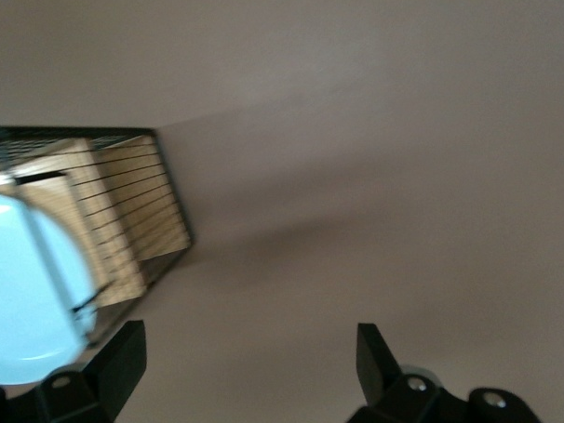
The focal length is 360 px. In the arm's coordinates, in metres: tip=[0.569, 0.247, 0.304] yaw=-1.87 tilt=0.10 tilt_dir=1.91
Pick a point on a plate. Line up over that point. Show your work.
Plate: at (33, 269)
Where the gripper would land: (287, 205)
Gap right in the picture ≈ -0.224 m
Gap up in the picture ≈ -0.026 m
Picture right, in the arm's axes = (cos(yaw), sin(yaw)) = (cos(-1.87), sin(-1.87)) = (-0.295, -0.956)
Picture up, in the arm's axes = (-sin(yaw), cos(yaw)) = (0.956, -0.295)
Move = gap right × picture right + gap up × picture up = -0.224 × (-0.295, -0.956) + (-0.026) × (0.956, -0.295) = (0.041, 0.222) m
New position = tip + move = (0.569, 0.247) + (0.041, 0.222) = (0.610, 0.469) m
Length of the move = √(0.041² + 0.222²) = 0.226 m
Lined up before the move (within 0.02 m)? 0.226 ≥ 0.02, so no
